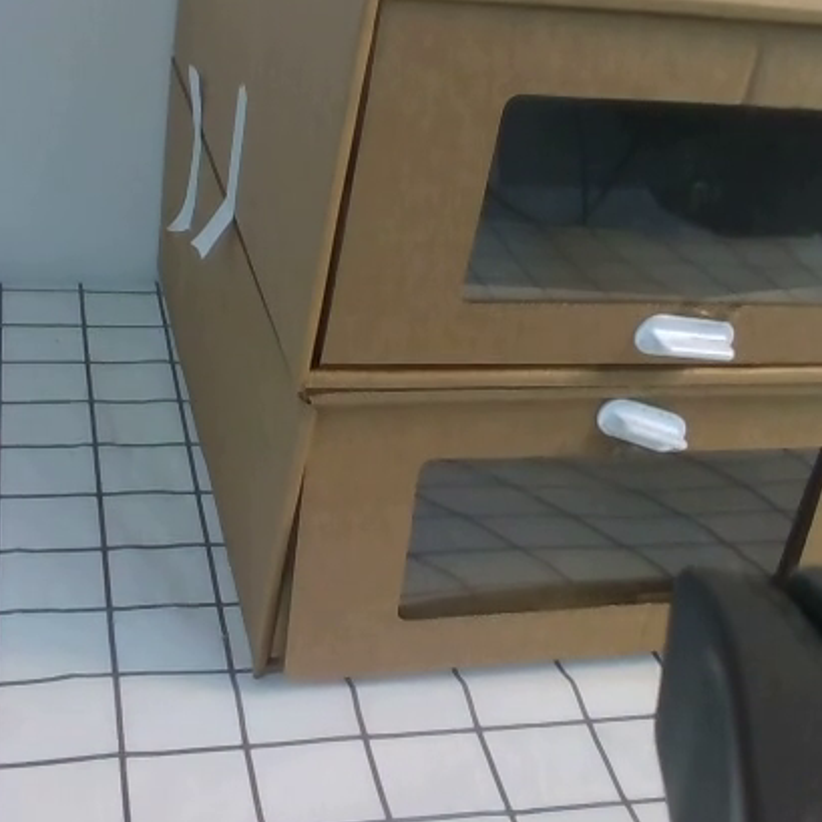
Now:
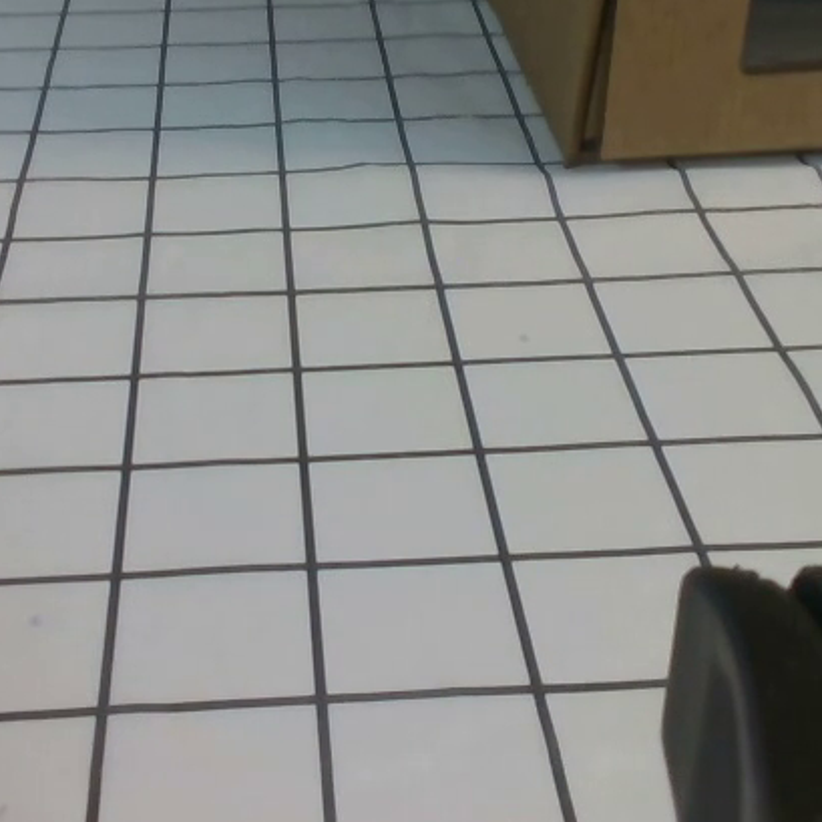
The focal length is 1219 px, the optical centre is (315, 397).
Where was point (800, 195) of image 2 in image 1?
[449, 719]
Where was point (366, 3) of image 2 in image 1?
[90, 444]
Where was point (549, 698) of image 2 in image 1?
out of view
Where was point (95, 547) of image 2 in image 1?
out of view
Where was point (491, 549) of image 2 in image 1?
out of view
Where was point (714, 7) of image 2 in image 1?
[374, 573]
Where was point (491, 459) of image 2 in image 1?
out of view
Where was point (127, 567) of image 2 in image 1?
out of view
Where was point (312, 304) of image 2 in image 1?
out of view
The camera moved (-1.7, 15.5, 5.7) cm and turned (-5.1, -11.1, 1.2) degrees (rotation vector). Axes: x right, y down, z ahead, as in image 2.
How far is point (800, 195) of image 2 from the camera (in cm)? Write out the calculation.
Match in image 1: (449, 719)
Lens distortion: small
Corrected for the turn = (449, 719) rotated by (5.1, 11.1, -1.2) degrees = (697, 610)
Disparity in y = 610 - 195 = 415 px
Pixels from centre = 610 - 397 = 213 px
Depth = (focal length · move down - pixels from centre · move ahead) / disparity = (1219 · 15.5 - 213 · 5.7) / 415 = (18894.5 - 1214.1) / 415 = 17680.4 / 415 = 42.6 cm
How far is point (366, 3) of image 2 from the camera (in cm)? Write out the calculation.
Match in image 1: (90, 444)
Lens distortion: small
Corrected for the turn = (90, 444) rotated by (5.1, 11.1, -1.2) degrees = (329, 337)
Disparity in y = 337 - 3 = 334 px
Pixels from centre = 337 - 397 = -60 px
Depth = (focal length · move down - pixels from centre · move ahead) / disparity = (1219 · 15.5 - (-60) · 5.7) / 334 = (18894.5 - (-342)) / 334 = 19236.5 / 334 = 57.6 cm
